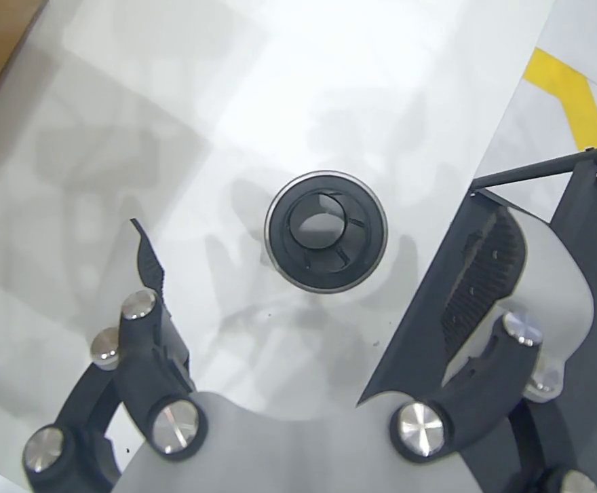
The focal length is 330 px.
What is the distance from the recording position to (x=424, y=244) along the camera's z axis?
202 mm

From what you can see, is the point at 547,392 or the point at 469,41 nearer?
the point at 547,392

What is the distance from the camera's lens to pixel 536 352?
7.2 centimetres

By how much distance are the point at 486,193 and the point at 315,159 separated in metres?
0.71

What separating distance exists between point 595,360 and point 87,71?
2.152ft

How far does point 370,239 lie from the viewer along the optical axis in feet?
0.44

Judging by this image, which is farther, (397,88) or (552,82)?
(552,82)

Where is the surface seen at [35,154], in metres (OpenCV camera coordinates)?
(-0.169, -0.058, 0.201)

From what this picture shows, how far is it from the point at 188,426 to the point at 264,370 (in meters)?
0.16

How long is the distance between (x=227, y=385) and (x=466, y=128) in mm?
222

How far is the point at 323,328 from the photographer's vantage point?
8.34 inches

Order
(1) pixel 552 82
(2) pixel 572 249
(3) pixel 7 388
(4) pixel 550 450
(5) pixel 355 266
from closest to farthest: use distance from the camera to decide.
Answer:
1. (4) pixel 550 450
2. (5) pixel 355 266
3. (3) pixel 7 388
4. (2) pixel 572 249
5. (1) pixel 552 82

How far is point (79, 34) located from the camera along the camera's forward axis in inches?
7.44

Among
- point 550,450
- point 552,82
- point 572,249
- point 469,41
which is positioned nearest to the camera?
point 550,450

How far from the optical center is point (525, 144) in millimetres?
809

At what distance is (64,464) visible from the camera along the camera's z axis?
2.73 inches

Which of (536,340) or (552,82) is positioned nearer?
(536,340)

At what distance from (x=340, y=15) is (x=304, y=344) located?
208 millimetres

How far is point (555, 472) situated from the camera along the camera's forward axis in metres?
0.07

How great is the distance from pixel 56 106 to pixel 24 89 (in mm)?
26

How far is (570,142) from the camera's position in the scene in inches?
31.64

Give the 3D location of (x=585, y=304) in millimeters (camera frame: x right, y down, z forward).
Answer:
(69, 15, 74)

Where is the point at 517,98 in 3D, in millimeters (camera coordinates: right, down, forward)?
(598, -399, 795)
